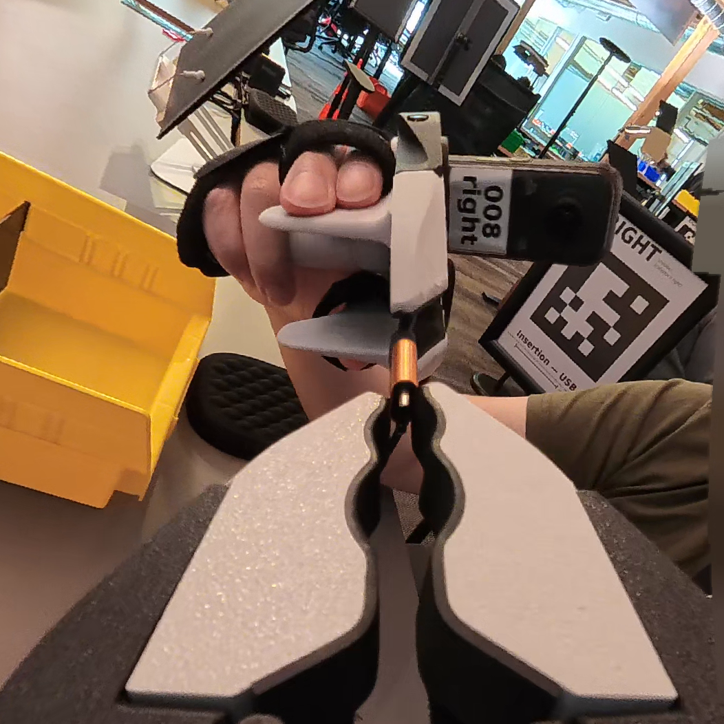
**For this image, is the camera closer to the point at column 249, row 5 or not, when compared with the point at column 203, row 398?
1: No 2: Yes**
1

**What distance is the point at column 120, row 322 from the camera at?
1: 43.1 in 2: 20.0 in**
2

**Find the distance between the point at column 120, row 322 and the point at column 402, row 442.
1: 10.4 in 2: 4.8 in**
1

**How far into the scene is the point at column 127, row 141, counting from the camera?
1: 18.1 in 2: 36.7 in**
2

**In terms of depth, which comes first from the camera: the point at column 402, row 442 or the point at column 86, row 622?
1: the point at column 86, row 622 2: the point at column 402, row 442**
1

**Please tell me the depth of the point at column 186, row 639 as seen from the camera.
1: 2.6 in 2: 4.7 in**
1

